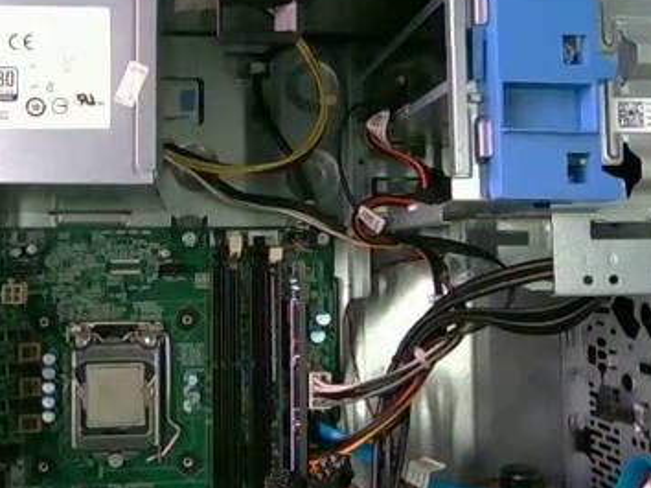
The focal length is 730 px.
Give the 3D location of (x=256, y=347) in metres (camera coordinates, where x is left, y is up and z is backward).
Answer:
(0.037, -0.055, -0.389)

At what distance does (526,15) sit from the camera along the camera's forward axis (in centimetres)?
26.4

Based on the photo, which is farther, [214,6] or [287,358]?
[287,358]

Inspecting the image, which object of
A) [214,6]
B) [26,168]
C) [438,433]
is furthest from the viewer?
[438,433]

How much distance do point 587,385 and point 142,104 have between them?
0.313 metres

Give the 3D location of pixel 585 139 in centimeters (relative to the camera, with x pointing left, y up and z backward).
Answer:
(-9.2, 3.7, -26.5)

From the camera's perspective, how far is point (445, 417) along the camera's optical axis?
0.432 m

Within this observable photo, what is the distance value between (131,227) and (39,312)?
6.5cm

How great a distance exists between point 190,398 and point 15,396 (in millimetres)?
91

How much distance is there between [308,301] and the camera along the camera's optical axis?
397 mm

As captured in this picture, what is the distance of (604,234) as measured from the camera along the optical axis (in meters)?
0.275

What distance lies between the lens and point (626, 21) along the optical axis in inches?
11.02

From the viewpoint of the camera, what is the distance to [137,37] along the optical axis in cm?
24.8

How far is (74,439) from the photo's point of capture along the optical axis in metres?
0.369

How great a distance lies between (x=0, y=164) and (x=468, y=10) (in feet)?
0.576

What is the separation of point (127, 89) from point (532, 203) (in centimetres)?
15.1

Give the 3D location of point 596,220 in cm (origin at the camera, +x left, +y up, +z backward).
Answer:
(-9.9, 0.9, -27.5)

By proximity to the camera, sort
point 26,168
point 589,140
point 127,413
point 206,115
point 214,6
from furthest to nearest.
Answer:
point 206,115 > point 127,413 > point 214,6 > point 589,140 > point 26,168

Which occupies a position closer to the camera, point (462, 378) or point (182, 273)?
point (182, 273)

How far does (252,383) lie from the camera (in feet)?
1.273

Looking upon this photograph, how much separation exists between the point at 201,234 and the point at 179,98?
7.8cm

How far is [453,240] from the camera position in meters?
0.350

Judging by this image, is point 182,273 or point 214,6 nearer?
point 214,6
